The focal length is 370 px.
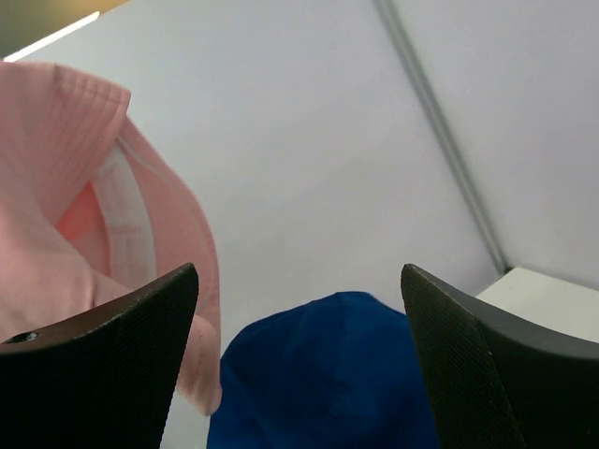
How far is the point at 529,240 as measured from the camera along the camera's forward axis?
0.825 m

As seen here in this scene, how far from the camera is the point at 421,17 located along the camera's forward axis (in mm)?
723

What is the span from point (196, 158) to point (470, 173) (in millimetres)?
627

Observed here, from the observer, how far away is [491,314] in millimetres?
93

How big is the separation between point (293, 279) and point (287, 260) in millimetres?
46

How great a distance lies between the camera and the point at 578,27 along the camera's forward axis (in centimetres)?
49.7

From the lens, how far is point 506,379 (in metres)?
0.073

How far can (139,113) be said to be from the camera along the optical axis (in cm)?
71.0

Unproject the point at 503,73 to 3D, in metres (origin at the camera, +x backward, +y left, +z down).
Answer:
(-0.637, -0.351, -0.269)

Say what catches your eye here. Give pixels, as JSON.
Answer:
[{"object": "pink hat", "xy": [56, 207]}]

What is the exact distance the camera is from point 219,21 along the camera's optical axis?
0.720 metres

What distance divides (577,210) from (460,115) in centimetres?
29.2

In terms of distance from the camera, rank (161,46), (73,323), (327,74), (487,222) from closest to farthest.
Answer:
1. (73,323)
2. (161,46)
3. (327,74)
4. (487,222)

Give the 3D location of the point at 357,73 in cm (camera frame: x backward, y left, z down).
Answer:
(-79.8, -11.8, -33.5)

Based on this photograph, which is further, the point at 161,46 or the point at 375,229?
the point at 375,229

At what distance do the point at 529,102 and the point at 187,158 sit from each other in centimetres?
64.1

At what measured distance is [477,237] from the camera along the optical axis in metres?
0.928

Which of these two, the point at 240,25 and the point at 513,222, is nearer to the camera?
the point at 240,25
